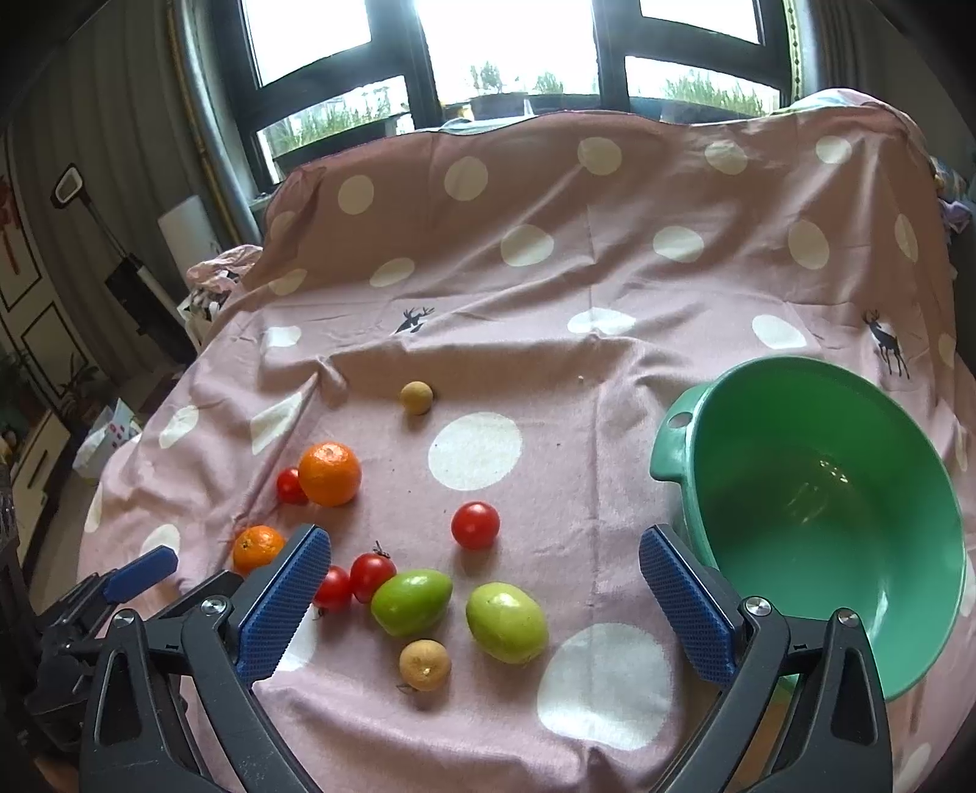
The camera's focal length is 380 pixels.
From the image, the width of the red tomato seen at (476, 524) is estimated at 1 inch.
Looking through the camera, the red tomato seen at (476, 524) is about 8 inches away.
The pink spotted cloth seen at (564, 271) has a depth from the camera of 16 inches.
